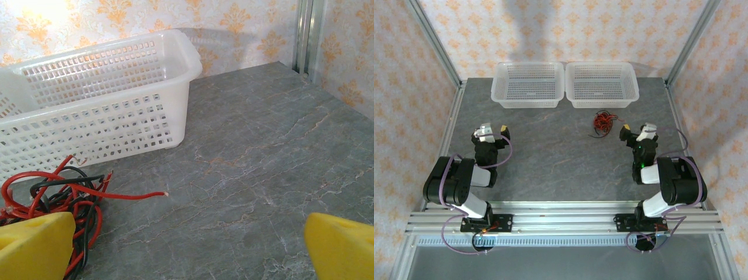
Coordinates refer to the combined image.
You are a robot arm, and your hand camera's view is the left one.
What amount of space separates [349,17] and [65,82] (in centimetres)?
50.4

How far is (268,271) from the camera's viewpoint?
0.168 metres

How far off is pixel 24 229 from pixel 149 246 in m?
0.143

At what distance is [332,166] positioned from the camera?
23.6 cm

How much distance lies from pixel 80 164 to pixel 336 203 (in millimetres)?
287

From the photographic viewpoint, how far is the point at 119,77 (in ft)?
1.451

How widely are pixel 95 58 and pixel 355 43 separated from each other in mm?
444

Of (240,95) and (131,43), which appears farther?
(131,43)

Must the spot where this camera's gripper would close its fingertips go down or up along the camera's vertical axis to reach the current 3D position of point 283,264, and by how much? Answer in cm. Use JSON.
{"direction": "down", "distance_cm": 6.0}

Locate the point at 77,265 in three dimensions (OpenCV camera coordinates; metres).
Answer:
(-0.092, 0.105, 0.185)

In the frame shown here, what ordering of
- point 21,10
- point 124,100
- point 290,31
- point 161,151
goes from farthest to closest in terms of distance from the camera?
point 290,31
point 21,10
point 161,151
point 124,100

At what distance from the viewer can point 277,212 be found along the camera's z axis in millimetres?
206

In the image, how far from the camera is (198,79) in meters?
0.472

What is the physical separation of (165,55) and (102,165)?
0.242 meters

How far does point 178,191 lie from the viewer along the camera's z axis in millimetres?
245

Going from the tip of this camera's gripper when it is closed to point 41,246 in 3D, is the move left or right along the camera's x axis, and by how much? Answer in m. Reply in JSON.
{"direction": "left", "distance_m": 0.049}

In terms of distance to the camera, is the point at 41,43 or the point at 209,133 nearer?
the point at 209,133

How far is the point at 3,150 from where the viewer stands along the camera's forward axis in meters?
0.242

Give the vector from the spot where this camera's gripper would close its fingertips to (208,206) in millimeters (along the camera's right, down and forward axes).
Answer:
(19, 32, 130)

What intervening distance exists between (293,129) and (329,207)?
119mm

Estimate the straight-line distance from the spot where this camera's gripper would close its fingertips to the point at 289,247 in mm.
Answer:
128

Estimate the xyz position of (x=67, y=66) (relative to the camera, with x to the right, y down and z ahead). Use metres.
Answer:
(-0.227, -0.134, 0.423)

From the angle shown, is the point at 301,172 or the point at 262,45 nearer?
the point at 301,172

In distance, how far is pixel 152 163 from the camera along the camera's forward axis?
290 millimetres

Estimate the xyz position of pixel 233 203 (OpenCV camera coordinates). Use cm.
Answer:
(4.3, 6.3, 22.2)

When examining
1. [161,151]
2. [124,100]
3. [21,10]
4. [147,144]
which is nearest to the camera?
[124,100]

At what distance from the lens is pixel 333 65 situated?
419mm
